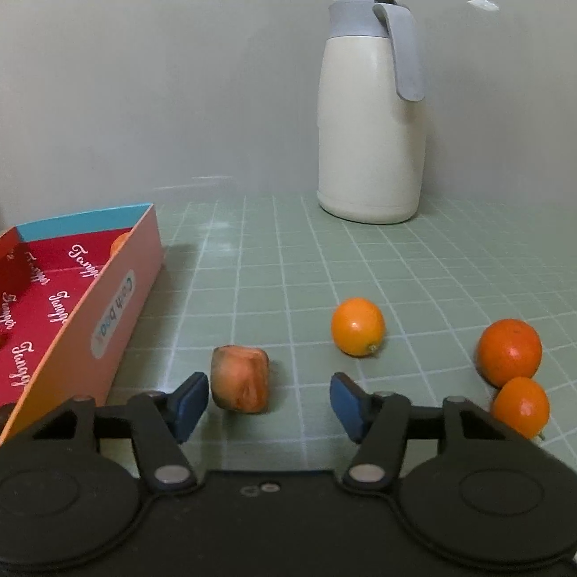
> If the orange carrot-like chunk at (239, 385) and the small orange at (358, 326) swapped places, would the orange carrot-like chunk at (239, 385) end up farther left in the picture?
No.
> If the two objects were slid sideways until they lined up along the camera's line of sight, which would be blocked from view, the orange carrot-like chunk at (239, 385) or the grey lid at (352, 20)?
The grey lid.
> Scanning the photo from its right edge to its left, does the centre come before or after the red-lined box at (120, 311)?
Before.
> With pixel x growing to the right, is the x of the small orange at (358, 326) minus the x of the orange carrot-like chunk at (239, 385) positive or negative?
Positive.
